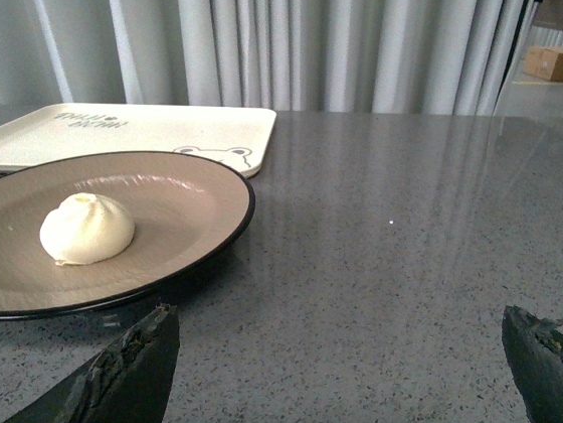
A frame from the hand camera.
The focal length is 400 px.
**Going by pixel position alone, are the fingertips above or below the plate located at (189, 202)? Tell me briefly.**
In the image, the fingertips are below the plate located at (189, 202).

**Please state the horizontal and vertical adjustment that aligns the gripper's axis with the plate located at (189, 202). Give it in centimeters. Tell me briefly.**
Move 10.0 centimeters left and 8.1 centimeters down.

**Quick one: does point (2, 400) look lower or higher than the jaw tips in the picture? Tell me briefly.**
Point (2, 400) is lower in the picture.

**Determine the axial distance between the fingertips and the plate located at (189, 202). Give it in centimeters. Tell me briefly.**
Around 22.6 centimeters forward.

